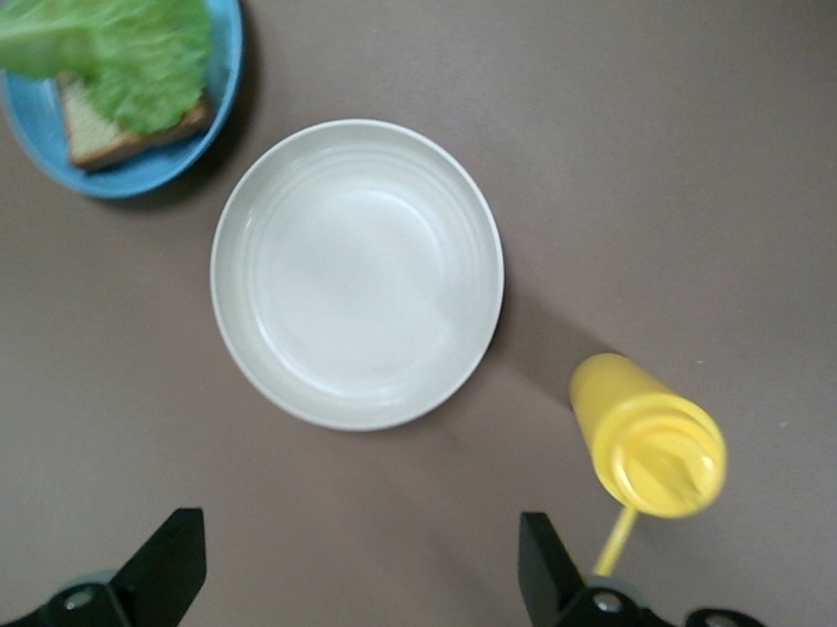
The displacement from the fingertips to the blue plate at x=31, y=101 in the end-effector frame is 10.3 inches left, 7.9 inches up and 10.2 inches forward.
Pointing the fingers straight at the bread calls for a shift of 8.0 inches left and 6.6 inches up.
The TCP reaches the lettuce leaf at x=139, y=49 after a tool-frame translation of 6.3 inches left, 8.7 inches up and 8.4 inches forward.
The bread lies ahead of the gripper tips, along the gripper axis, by 9.4 inches.
